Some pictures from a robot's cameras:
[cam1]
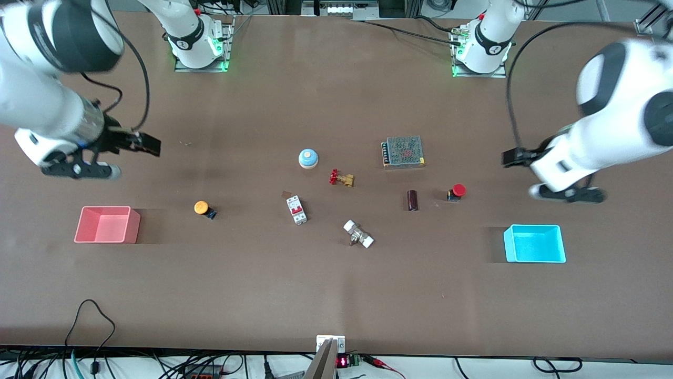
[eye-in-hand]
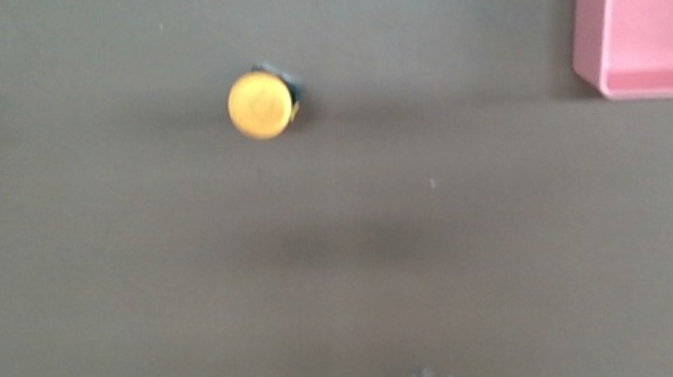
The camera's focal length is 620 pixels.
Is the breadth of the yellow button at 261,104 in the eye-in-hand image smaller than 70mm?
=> Yep
